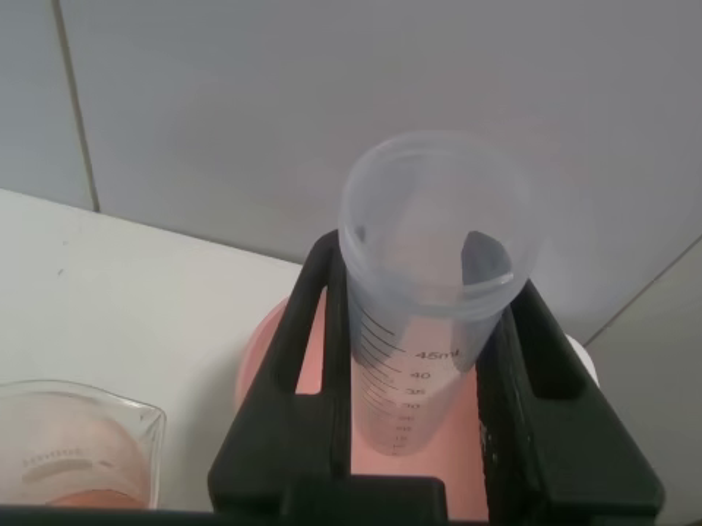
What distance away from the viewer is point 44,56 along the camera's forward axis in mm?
265

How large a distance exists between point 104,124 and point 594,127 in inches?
11.23

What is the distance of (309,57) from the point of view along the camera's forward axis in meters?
0.248

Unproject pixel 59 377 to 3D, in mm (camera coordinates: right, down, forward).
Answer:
(-159, 63, 262)

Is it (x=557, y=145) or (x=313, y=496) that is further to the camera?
(x=557, y=145)

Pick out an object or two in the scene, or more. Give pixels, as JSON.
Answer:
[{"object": "emptied clear test tube", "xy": [419, 316]}]

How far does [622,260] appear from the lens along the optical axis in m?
0.322

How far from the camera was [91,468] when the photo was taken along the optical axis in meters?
0.205

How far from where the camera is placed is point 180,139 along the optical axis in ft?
0.961

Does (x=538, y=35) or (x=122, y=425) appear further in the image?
(x=538, y=35)

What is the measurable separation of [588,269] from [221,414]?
0.862 ft

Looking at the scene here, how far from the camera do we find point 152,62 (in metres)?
0.260

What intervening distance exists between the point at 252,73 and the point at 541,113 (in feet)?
0.518

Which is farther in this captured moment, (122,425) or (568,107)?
(568,107)

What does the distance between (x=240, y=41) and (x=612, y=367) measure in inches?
15.40

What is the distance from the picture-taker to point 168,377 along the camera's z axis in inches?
10.90

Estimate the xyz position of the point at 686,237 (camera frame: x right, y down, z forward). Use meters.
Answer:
(0.221, -0.017, 0.301)

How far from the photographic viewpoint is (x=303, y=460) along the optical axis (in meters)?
0.067
